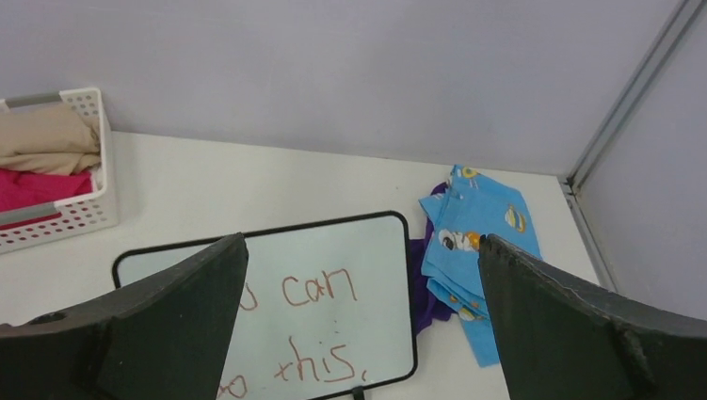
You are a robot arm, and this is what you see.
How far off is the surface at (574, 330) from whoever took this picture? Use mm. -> The z-distance from the camera to the surface at (574, 330) is 81 millimetres.
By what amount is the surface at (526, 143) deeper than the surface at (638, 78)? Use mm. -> The extra depth of the surface at (526, 143) over the surface at (638, 78) is 123 millimetres.
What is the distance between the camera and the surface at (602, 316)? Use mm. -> The distance from the camera to the surface at (602, 316) is 75 millimetres.
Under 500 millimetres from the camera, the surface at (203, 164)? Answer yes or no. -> No.
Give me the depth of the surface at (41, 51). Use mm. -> Seen from the camera, the surface at (41, 51) lies at a depth of 706 millimetres.
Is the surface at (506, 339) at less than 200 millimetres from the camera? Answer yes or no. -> Yes.
